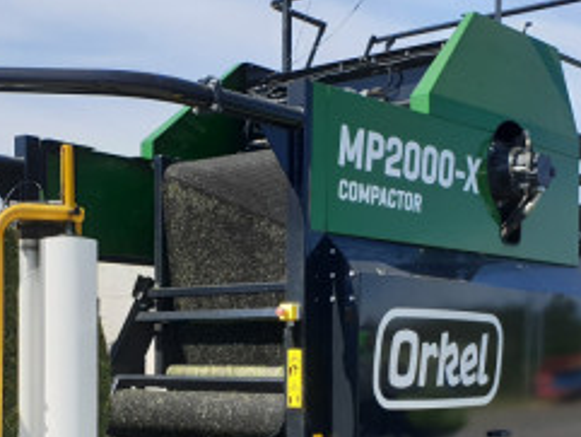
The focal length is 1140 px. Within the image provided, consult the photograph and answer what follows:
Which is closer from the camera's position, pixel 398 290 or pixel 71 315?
pixel 71 315

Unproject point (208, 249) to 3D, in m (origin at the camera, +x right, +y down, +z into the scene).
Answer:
(-0.38, 0.15, 5.31)

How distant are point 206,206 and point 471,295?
131 centimetres

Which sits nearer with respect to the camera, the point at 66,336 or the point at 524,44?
the point at 66,336

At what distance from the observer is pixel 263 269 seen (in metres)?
5.02

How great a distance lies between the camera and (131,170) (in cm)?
560

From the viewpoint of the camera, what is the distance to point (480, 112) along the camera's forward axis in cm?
523

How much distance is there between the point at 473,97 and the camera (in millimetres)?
5191

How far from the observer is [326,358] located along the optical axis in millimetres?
4298

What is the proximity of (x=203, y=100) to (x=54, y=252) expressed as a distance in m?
0.98

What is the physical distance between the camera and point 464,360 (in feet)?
15.5

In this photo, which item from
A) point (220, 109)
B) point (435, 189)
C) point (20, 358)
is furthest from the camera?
point (435, 189)

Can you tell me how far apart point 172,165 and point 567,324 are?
2.03 meters

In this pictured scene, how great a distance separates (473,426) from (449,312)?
0.52 meters

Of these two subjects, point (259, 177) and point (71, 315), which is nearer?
point (71, 315)

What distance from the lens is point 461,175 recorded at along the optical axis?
16.8ft

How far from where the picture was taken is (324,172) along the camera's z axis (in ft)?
14.4

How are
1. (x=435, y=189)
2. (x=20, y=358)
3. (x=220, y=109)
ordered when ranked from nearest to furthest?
(x=20, y=358) < (x=220, y=109) < (x=435, y=189)

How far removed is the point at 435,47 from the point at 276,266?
5.33 ft

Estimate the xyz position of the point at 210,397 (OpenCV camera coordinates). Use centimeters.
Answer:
(-35, 78, 493)

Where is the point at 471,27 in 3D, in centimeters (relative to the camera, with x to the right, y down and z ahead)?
(78, -82, 517)

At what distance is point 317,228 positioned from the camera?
4.35 m

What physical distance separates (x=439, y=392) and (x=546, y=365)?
2.85 ft
